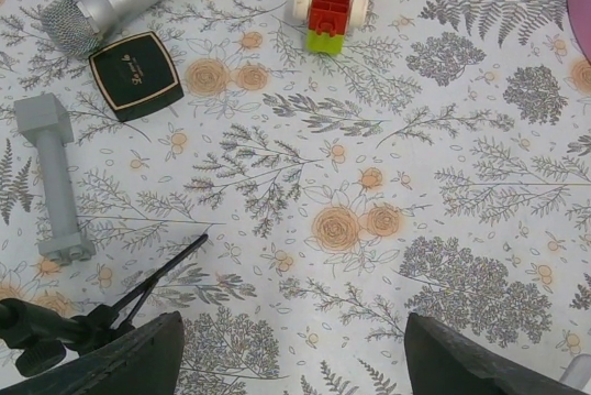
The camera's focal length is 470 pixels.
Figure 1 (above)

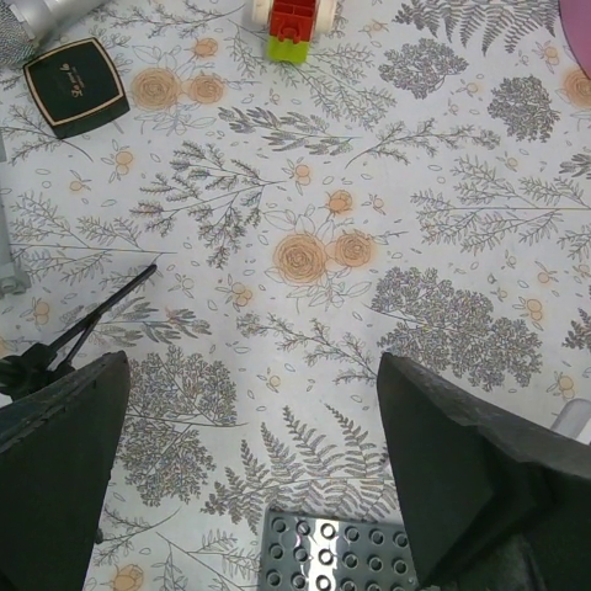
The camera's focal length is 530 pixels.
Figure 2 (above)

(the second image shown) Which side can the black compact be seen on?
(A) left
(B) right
A
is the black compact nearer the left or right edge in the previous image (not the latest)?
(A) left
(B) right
A
